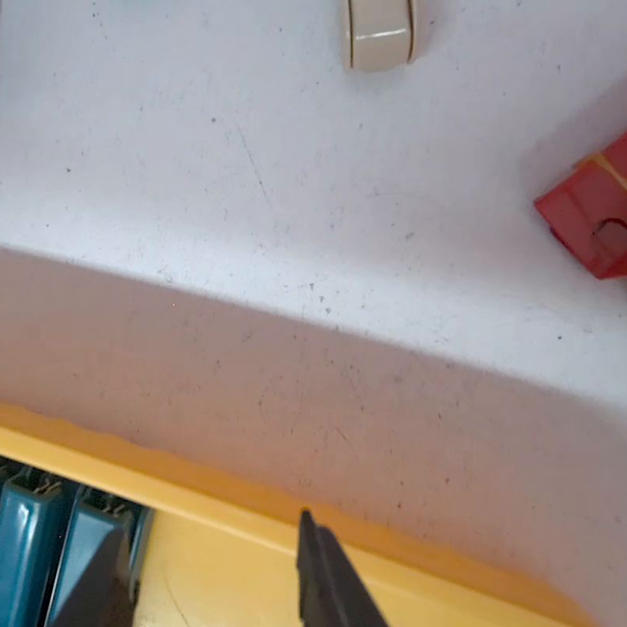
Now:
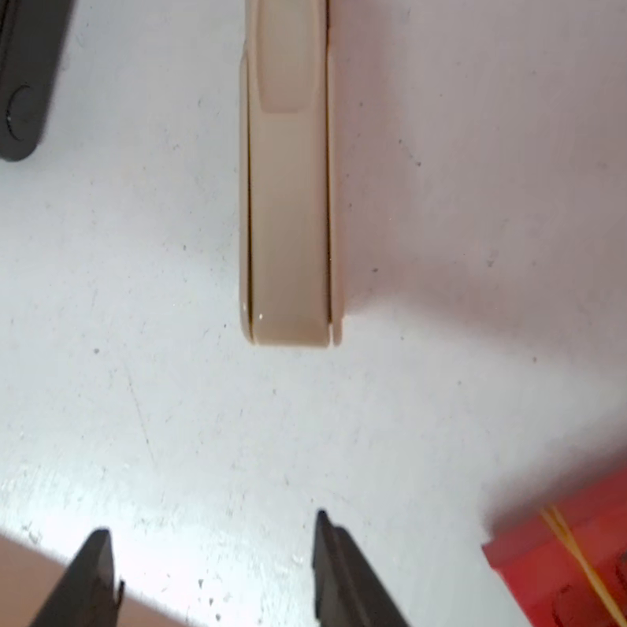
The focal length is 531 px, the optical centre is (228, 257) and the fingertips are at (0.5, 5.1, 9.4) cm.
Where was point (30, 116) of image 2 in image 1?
out of view
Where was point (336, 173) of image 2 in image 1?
out of view
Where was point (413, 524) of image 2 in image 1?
[478, 207]
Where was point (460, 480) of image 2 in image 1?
[511, 166]
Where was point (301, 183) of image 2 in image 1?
out of view
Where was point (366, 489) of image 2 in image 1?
[439, 186]
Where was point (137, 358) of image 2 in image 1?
[247, 120]
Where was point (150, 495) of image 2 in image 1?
[266, 224]
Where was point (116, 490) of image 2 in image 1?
[236, 226]
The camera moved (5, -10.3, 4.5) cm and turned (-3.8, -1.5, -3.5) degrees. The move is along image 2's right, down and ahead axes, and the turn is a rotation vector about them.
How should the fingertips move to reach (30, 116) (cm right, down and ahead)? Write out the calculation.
Same point in image 1: out of view, so can't triangulate
Depth by eye ~ 17.8 cm
Right of the camera ~ -6.6 cm
Down from the camera ~ -4.4 cm
Offset = (right, down, depth) - fingertips = (-6.6, -4.4, 17.8) - (0.5, 5.1, 9.4) = (-7.1, -9.5, 8.4) cm
Between the fingers? no
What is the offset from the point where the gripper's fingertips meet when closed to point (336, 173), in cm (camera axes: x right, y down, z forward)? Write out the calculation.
Same point in image 1: out of view, so can't triangulate
Depth by eye ~ 14.2 cm
Right of the camera = (x - centre x) * depth / focal length = (336 - 228) * 14.2 / 531 = 2.9 cm
Down from the camera = (y - centre y) * depth / focal length = (173 - 257) * 14.2 / 531 = -2.2 cm
Offset = (right, down, depth) - fingertips = (2.9, -2.2, 14.2) - (0.5, 5.1, 9.4) = (2.4, -7.3, 4.8) cm
Between the fingers? no
